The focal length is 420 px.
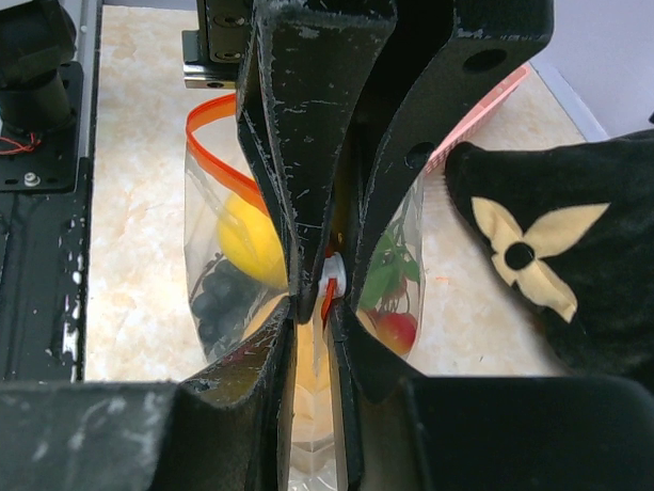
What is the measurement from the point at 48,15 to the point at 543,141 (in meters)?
0.64

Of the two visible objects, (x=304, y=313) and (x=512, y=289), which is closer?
(x=304, y=313)

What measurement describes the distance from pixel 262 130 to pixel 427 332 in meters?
0.34

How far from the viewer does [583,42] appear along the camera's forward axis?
2.298 feet

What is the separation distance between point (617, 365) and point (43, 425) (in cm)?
43.9

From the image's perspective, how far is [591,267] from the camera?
1.231 feet

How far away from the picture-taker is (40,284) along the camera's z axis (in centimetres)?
36.3

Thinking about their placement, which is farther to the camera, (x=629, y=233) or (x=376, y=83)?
(x=629, y=233)

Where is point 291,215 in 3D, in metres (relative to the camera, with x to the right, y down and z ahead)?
(-0.010, -0.008, 0.116)

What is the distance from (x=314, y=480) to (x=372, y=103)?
316mm

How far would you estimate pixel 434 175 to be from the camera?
543 mm

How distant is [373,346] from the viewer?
9.6 centimetres

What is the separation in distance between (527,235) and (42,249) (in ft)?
1.54

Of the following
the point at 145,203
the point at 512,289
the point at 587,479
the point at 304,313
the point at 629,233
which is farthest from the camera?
the point at 512,289

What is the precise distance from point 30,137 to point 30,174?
0.05 m

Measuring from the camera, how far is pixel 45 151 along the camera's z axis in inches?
16.81

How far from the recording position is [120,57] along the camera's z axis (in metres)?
0.54

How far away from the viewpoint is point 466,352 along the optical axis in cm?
41.8

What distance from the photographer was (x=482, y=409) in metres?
0.03

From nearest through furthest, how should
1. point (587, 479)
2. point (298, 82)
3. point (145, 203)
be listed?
point (587, 479)
point (298, 82)
point (145, 203)

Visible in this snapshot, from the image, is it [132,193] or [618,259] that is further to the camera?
[132,193]

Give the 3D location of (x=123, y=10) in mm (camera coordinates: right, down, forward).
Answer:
(-294, -339, 596)

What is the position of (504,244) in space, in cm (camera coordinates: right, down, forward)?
(18.9, 0.0, 44.5)
